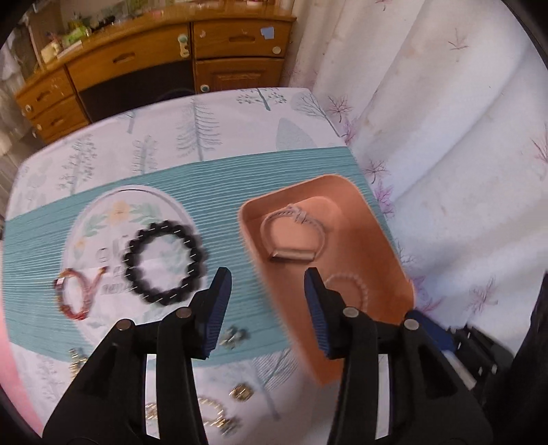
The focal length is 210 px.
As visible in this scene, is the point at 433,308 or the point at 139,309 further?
the point at 433,308

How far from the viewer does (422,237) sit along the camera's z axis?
0.971 ft

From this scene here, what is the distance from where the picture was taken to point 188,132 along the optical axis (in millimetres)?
271

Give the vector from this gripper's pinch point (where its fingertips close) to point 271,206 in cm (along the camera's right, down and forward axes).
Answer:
(0.3, -4.3, 8.3)

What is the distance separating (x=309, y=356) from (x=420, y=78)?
0.420 meters

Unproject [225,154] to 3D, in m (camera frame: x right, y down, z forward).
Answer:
(-0.056, -0.078, 0.262)

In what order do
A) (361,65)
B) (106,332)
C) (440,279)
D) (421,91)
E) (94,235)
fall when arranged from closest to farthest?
1. (106,332)
2. (94,235)
3. (421,91)
4. (440,279)
5. (361,65)

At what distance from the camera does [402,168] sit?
38.8cm

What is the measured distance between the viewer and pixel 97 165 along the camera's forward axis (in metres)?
0.229

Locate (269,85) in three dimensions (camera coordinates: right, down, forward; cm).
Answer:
(0.3, -53.6, 75.0)

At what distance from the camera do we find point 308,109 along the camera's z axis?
327mm

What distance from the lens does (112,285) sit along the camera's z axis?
0.572 feet

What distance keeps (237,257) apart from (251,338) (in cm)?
8.5

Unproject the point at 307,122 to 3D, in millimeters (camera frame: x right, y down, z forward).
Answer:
(62, -149, 311)

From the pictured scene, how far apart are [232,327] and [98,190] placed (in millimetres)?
244

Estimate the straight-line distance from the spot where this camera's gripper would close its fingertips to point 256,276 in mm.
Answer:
80

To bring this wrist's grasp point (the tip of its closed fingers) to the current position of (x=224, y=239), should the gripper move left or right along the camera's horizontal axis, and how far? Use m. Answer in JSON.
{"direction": "left", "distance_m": 0.046}

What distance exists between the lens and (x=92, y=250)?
0.184 m

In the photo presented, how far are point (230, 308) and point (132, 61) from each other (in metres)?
0.815

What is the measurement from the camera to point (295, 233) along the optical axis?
0.747 ft

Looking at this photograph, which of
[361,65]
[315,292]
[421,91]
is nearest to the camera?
[315,292]

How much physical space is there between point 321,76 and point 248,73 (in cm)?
35.5

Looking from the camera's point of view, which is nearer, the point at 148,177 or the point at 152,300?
the point at 152,300

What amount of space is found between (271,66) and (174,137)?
0.631m

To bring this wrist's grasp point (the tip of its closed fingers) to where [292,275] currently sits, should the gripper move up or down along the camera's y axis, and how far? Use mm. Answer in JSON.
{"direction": "down", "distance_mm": 27}

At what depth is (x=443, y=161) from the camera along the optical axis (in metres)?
0.233

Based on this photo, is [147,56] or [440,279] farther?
[147,56]
